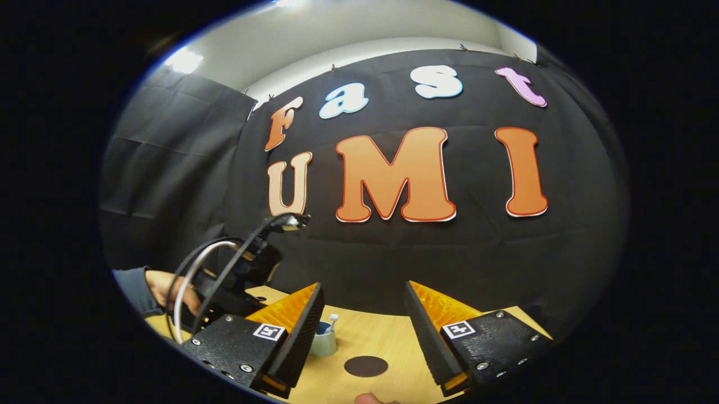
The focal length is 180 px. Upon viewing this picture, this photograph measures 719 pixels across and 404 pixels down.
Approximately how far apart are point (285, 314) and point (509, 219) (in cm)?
49.0

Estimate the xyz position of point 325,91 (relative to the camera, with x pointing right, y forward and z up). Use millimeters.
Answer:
(-167, 648, 599)

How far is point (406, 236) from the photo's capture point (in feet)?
1.498

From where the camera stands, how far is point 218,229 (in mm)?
721

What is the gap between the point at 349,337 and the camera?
13.76 inches

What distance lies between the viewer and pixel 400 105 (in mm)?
488

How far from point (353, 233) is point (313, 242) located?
157mm

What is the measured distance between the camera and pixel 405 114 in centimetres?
47.8

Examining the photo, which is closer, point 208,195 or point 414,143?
point 414,143

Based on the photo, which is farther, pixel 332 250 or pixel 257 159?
pixel 257 159

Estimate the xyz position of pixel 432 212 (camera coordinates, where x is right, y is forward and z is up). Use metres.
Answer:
(0.178, 0.431, -0.016)

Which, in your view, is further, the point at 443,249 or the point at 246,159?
the point at 246,159

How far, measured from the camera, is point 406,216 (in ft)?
1.506

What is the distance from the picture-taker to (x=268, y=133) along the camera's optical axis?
79.7cm

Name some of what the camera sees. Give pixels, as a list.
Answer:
- sleeve (132, 289)

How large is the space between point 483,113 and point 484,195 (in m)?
0.284

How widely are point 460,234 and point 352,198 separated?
322 mm

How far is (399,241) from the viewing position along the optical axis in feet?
1.524
